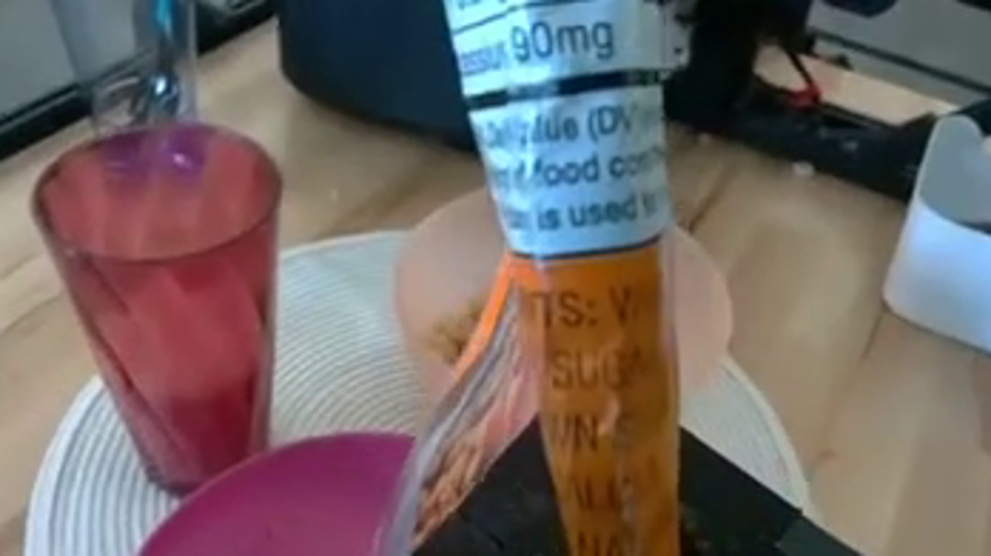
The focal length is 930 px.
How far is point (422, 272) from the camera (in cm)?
49.0
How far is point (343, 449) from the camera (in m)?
0.43
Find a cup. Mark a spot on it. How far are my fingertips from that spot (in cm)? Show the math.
Where the fingertips would meet: pixel (600, 435), depth ≈ 11.0 cm
Cup: pixel (155, 198), depth ≈ 38.7 cm
Forward = object depth - fingertip depth = 38.7 - 11.0 = 27.7 cm
Right of the fingertips ≈ -16.1 cm
Down from the fingertips ≈ -5.1 cm
Distance = √(forward² + right² + down²) = √(27.7² + (-16.1)² + (-5.1)²) = 32.4 cm
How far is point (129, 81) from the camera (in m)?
0.56
